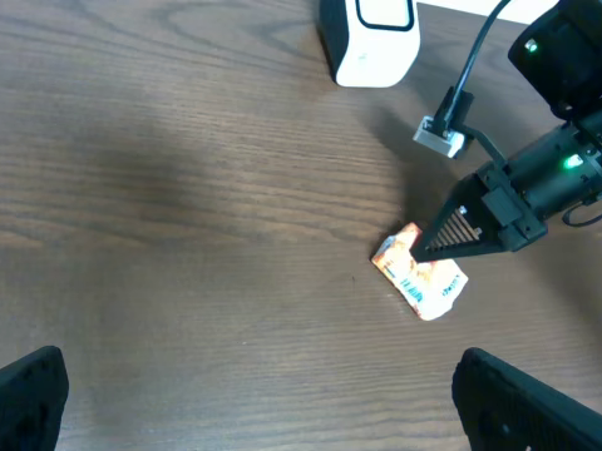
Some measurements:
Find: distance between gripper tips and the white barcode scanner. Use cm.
40.5 centimeters.
